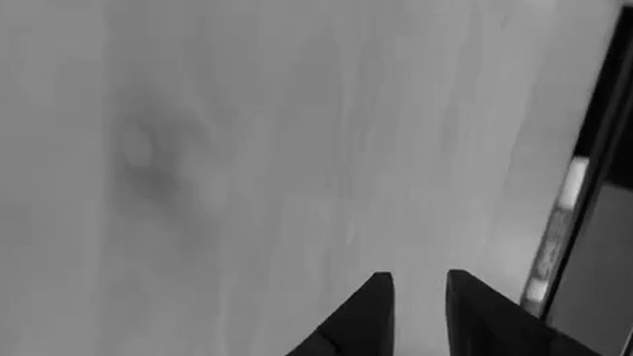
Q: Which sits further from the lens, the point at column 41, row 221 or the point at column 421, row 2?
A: I'd go with the point at column 421, row 2.
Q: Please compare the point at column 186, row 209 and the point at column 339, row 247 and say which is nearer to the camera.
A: The point at column 186, row 209 is the nearer one.
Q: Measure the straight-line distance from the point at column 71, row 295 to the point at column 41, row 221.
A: approx 1.3 inches
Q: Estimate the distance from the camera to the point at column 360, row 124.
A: Roughly 8.8 inches from the viewpoint.
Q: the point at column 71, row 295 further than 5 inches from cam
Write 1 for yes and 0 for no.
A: 1
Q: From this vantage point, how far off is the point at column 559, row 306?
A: Approximately 12.1 inches.
